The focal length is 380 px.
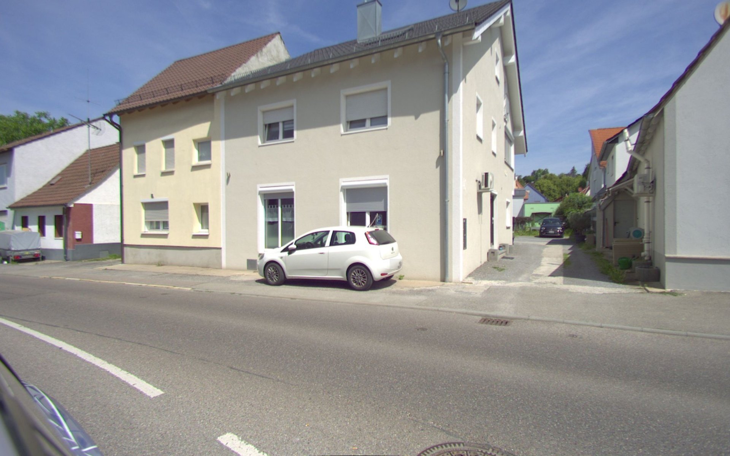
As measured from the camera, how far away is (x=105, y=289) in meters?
9.55

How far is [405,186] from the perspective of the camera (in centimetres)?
1022

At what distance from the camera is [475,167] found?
36.2 feet

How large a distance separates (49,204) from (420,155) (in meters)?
19.5

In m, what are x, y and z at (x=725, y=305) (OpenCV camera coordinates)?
(6.09, 1.27, 6.31)

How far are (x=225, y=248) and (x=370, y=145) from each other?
21.3 ft

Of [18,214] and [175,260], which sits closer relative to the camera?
[175,260]

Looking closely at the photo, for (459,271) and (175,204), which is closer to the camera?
(459,271)

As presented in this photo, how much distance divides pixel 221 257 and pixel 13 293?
225 inches

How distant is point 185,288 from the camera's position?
32.2ft

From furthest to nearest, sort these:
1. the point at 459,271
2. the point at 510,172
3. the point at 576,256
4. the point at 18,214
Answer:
1. the point at 18,214
2. the point at 510,172
3. the point at 576,256
4. the point at 459,271

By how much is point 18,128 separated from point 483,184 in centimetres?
3517

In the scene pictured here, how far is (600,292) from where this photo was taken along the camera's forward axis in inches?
303

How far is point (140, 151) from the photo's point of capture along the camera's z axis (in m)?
16.1

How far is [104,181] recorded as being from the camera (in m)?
20.1

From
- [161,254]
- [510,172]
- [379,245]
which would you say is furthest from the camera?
[510,172]

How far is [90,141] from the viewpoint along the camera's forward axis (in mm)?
25193

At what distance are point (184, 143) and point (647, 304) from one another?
48.6 ft

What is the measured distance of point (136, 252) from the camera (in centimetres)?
1613

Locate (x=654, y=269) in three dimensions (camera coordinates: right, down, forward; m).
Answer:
(6.89, 0.98, 8.85)

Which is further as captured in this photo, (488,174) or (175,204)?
(175,204)

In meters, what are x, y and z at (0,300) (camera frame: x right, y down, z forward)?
(-7.60, 1.51, 8.04)

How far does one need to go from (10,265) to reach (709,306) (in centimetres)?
2547
